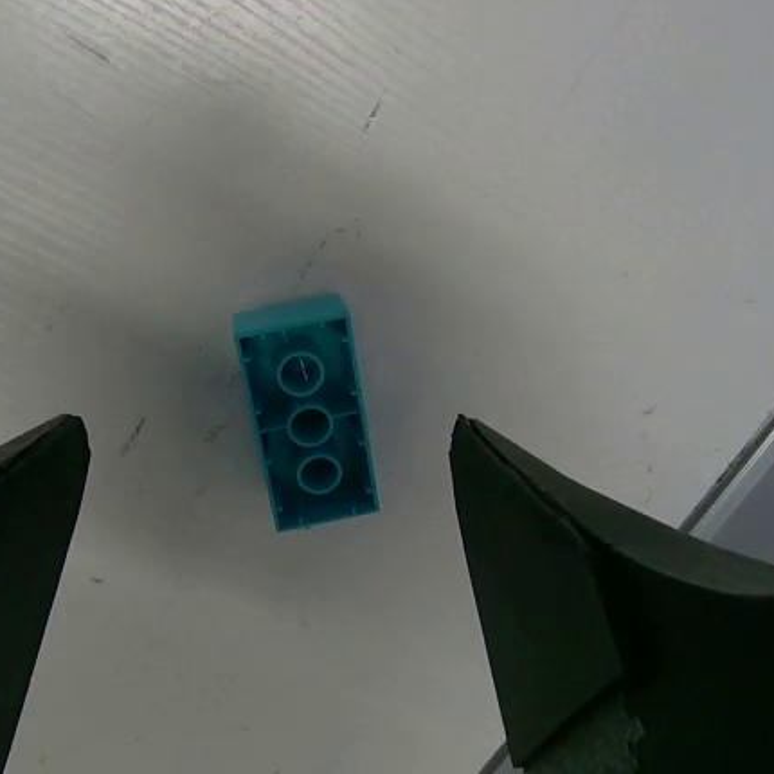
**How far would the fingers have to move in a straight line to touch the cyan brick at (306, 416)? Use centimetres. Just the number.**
5.7

